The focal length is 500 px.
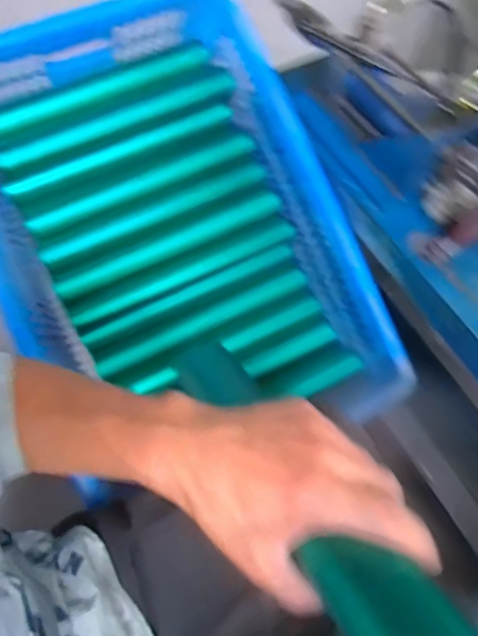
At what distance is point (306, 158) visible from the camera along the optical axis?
0.73 metres

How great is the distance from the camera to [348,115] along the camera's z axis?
73.2 centimetres

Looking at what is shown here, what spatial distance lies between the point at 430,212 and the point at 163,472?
49.2 centimetres

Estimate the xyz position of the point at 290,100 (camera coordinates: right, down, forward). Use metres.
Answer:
(0.079, -0.339, 0.768)

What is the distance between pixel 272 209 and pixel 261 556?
1.945 feet

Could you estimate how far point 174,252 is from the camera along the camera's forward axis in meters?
0.76

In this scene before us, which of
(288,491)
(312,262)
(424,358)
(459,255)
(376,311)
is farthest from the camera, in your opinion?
(424,358)

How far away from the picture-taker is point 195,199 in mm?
770

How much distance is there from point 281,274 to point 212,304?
127 mm

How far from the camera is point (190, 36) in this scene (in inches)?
31.03

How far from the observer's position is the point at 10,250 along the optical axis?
69.9cm

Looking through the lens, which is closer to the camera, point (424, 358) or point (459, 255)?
point (459, 255)

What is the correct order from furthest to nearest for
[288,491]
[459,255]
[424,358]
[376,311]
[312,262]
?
[424,358] → [312,262] → [376,311] → [459,255] → [288,491]

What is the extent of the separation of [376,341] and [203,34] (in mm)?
557

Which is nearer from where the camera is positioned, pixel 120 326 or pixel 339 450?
pixel 339 450

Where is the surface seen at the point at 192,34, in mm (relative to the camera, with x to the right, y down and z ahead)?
(-75, -461, 785)

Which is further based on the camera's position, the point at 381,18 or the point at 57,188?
the point at 57,188

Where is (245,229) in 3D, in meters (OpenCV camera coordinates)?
(0.009, -0.139, 0.779)

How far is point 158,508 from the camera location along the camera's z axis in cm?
52.1

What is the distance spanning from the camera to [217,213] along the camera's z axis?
77.9 cm

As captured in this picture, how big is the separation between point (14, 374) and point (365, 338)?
53.9cm

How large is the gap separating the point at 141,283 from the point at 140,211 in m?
0.11

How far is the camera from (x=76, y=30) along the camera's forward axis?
65.1 centimetres
